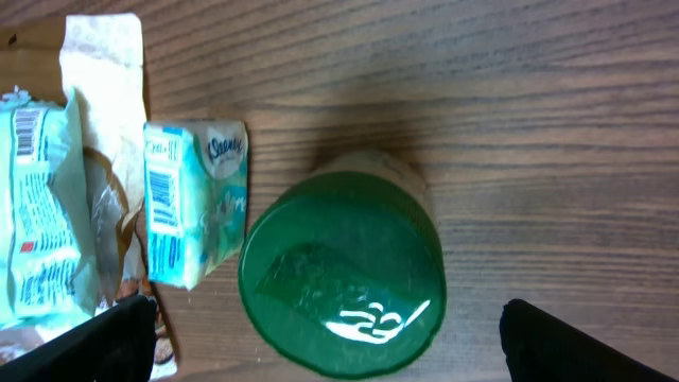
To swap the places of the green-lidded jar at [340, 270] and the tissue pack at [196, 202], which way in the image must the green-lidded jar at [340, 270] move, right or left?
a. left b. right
a.
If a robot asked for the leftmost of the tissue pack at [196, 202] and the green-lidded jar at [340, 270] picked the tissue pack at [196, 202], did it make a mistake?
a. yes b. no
b.
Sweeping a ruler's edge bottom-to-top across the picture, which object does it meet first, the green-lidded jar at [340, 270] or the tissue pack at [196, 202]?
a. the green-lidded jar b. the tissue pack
a.
